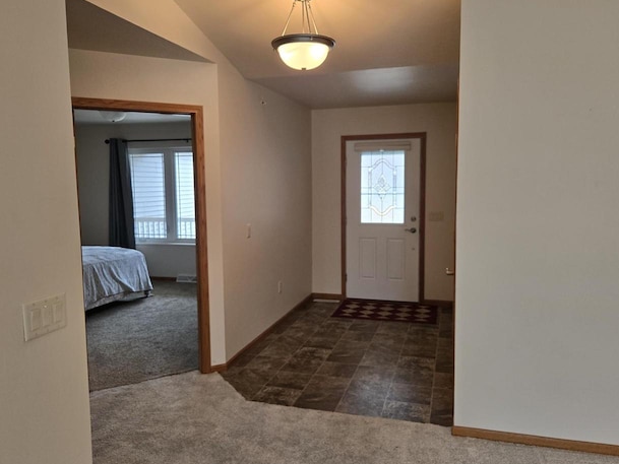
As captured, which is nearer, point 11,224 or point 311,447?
point 11,224

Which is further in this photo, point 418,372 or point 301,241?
point 301,241

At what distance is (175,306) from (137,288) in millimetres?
605

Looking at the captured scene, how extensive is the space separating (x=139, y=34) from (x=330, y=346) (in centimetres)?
299

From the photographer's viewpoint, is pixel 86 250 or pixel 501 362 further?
pixel 86 250

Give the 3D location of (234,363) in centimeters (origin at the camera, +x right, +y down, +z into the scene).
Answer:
(-62, 109, 403)

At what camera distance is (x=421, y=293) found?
600cm

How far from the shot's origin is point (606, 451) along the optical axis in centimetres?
263

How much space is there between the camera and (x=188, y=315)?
5613 millimetres

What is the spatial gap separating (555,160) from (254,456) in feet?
7.46

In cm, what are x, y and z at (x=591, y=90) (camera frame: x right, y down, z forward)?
(146, -73, 254)

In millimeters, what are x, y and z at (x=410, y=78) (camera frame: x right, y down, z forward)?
(886, -1351, 4320)

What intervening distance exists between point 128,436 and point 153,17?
8.19 feet

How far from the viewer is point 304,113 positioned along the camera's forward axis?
5866 mm

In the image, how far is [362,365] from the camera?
4.03m

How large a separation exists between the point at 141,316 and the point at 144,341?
988mm

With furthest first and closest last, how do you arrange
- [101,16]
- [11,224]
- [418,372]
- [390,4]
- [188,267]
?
[188,267], [418,372], [390,4], [101,16], [11,224]

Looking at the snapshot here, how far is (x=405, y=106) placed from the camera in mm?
5825

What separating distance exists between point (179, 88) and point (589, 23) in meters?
2.61

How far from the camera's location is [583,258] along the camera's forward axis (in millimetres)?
2610

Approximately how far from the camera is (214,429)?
2.95 m

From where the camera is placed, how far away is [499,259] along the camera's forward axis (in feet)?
8.93

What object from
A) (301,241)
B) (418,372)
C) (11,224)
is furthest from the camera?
(301,241)
